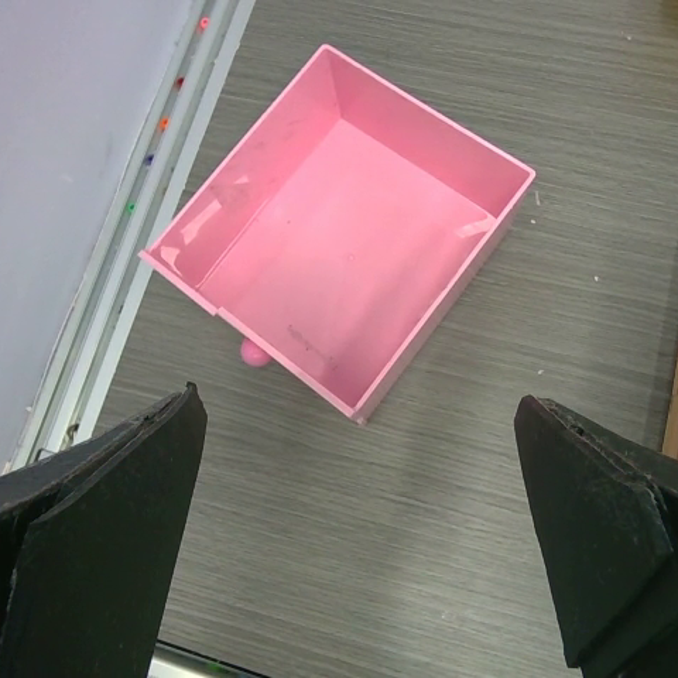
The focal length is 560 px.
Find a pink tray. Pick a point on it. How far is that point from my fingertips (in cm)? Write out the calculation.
Where the fingertips would meet: pixel (362, 410), depth ≈ 14.9 cm
Pink tray: pixel (335, 236), depth ≈ 37.2 cm
Ahead = object depth - fingertip depth = 37.2 - 14.9 = 22.3 cm
Right of the fingertips ≈ -2.3 cm
Down from the fingertips ≈ -8.9 cm
Distance = √(ahead² + right² + down²) = √(22.3² + (-2.3)² + (-8.9)²) = 24.1 cm
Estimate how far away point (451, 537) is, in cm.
32.9
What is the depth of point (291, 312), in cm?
36.2
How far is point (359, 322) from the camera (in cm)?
35.8
